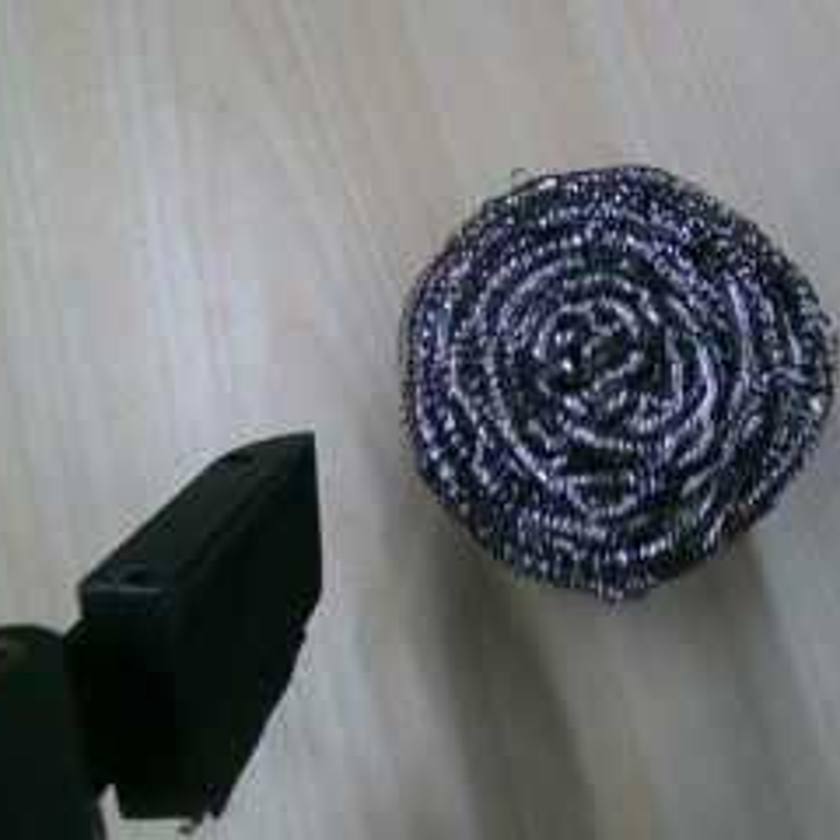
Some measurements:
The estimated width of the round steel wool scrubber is 53 millimeters.
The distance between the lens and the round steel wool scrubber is 94 millimeters.
